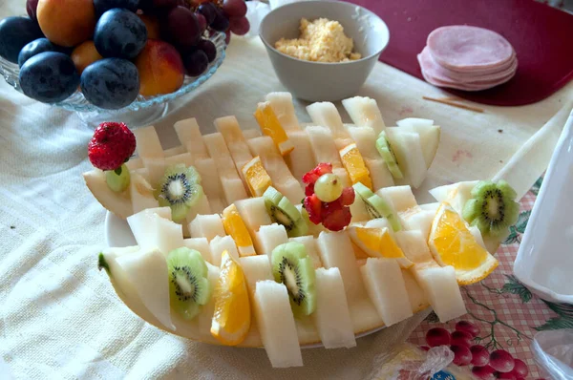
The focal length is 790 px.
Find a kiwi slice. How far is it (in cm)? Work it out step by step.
Location: (295, 276)
Opposite edges: (285, 243), (308, 314)
Size in the image = sqrt((308 - 285)^2 + (314 - 243)^2) = 75 px
True size ≈ 5.0 cm
Distance = focal length * true size / size in the image = 790 * 5.0 / 75 = 52.7 cm
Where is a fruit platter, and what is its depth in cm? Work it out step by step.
Location: (289, 226)
Opposite edges: (110, 222), (507, 234)
Size in the image = sqrt((507 - 110)^2 + (234 - 222)^2) = 397 px
True size ≈ 28.7 cm
Distance = focal length * true size / size in the image = 790 * 28.7 / 397 = 57.1 cm
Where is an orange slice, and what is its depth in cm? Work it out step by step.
Location: (230, 304)
Opposite edges: (225, 250), (231, 345)
Size in the image = sqrt((231 - 225)^2 + (345 - 250)^2) = 95 px
True size ≈ 6.2 cm
Distance = focal length * true size / size in the image = 790 * 6.2 / 95 = 51.6 cm
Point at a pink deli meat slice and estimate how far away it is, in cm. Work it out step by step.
Location: (459, 76)
Opposite edges: (420, 66), (512, 74)
Size in the image = sqrt((512 - 420)^2 + (74 - 66)^2) = 92 px
True size ≈ 9.6 cm
Distance = focal length * true size / size in the image = 790 * 9.6 / 92 = 82.4 cm
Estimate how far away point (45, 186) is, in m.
0.68
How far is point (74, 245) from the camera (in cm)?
62.9
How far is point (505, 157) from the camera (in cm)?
74.4
